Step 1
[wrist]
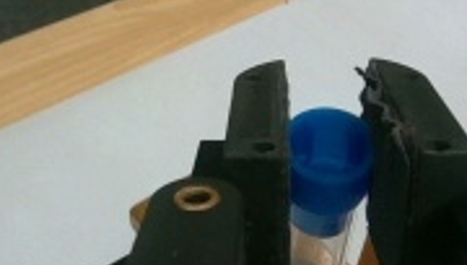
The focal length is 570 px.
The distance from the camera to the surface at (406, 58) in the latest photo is 33.7 cm.
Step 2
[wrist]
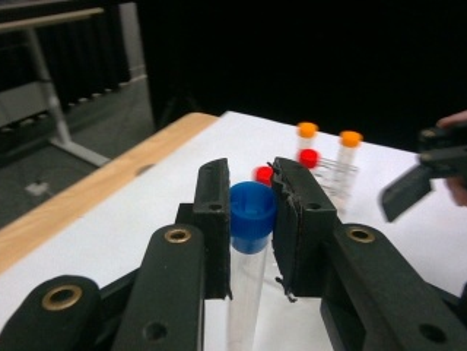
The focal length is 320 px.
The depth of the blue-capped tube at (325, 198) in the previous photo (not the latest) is 8.9 cm.
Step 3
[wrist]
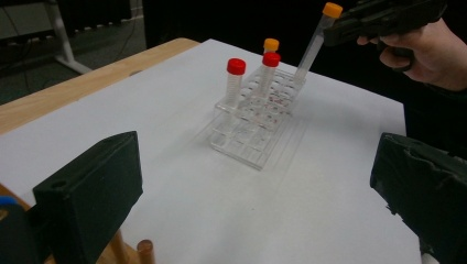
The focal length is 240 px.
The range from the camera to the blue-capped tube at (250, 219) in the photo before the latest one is 8.7 cm.
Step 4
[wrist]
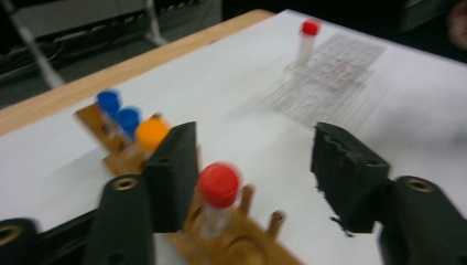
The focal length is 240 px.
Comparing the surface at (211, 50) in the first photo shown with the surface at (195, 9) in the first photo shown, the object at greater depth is the surface at (195, 9) in the first photo shown.
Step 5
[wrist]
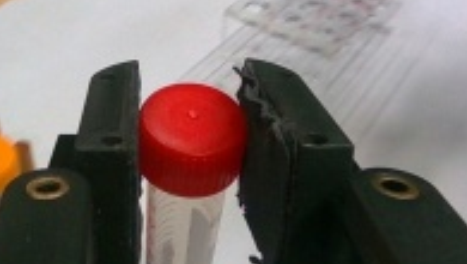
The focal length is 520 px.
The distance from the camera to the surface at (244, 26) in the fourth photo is 61.9 cm.
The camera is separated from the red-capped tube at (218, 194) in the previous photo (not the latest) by 11.3 cm.
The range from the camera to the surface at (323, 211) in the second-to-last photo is 24.9 cm.
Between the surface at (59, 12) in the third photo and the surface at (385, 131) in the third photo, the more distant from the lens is the surface at (59, 12) in the third photo.
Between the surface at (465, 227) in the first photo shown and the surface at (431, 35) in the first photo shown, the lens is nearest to the surface at (465, 227) in the first photo shown.
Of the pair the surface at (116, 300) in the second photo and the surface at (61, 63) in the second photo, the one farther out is the surface at (61, 63) in the second photo.
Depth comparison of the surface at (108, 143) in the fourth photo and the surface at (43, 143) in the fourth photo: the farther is the surface at (43, 143) in the fourth photo.
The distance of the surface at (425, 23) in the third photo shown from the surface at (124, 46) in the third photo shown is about 212.8 cm.
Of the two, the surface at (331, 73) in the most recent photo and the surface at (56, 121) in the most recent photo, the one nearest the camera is the surface at (56, 121) in the most recent photo.
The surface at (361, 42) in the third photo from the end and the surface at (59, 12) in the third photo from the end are 172.9 cm apart.
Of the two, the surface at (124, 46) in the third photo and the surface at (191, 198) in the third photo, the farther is the surface at (124, 46) in the third photo.
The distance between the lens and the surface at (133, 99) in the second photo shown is 240.8 cm.
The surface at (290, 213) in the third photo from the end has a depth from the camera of 27.3 cm.
